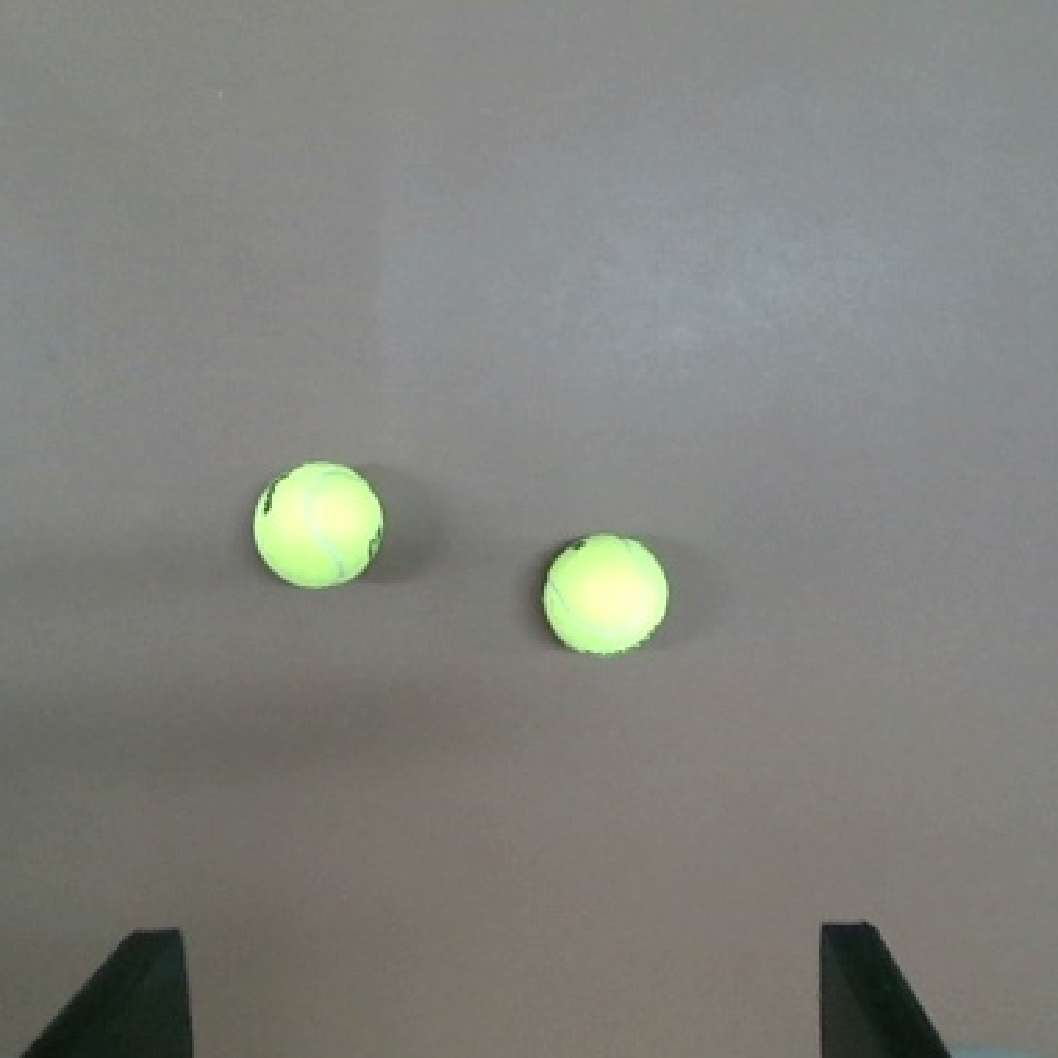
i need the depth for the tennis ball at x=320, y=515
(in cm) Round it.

55 cm

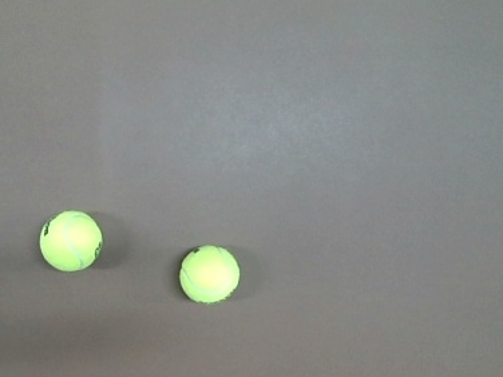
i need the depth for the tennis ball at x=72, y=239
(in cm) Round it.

55 cm

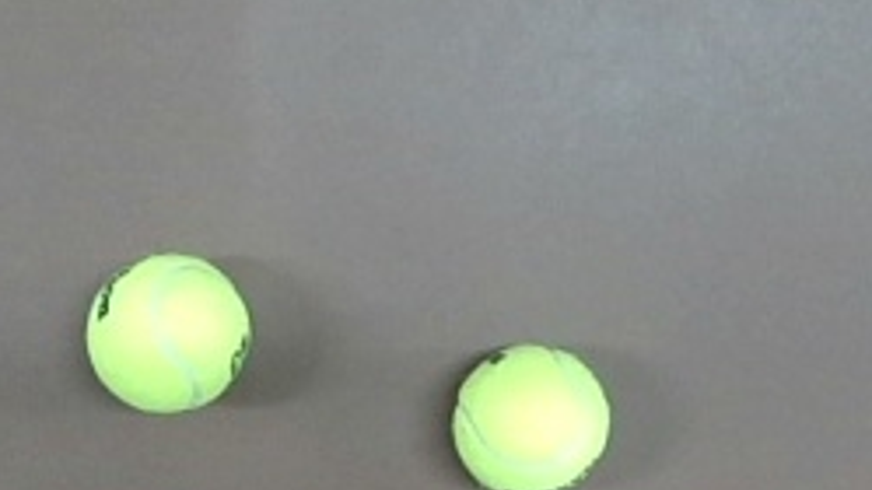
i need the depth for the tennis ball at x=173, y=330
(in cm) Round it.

55 cm

